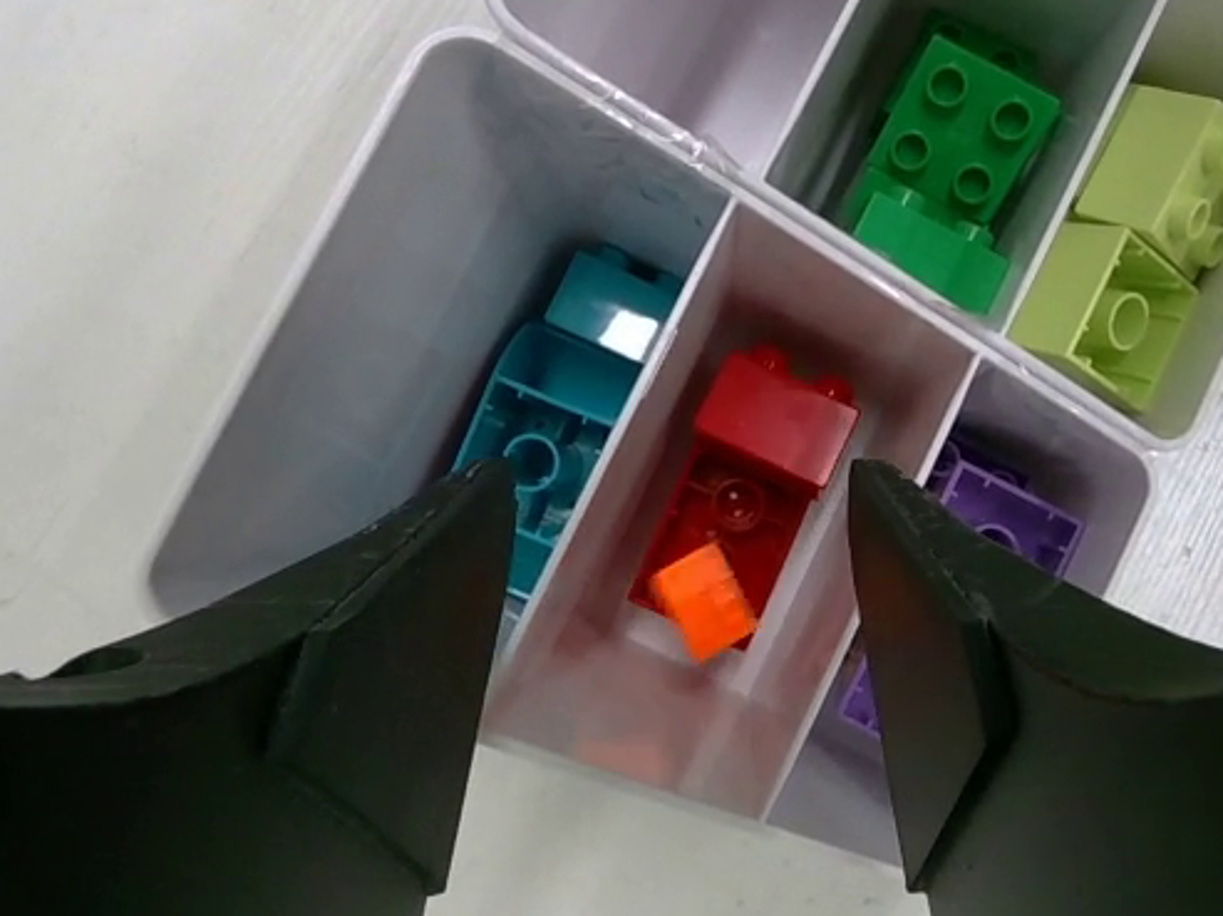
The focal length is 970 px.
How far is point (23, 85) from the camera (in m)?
0.28
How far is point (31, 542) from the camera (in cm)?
26.2
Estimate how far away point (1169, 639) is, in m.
0.08
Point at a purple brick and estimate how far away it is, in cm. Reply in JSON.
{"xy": [1005, 510], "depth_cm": 21.8}
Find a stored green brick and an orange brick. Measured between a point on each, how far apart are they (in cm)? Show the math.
Stored green brick: pixel (966, 125), depth ≈ 21.4 cm
Orange brick: pixel (695, 589), depth ≈ 21.7 cm
Difference in the image plane ≈ 11.9 cm
Depth difference = 21.7 - 21.4 = 0.3 cm
Distance = √(difference in the image plane² + depth difference²) = √(11.9² + 0.3²) = 11.9 cm
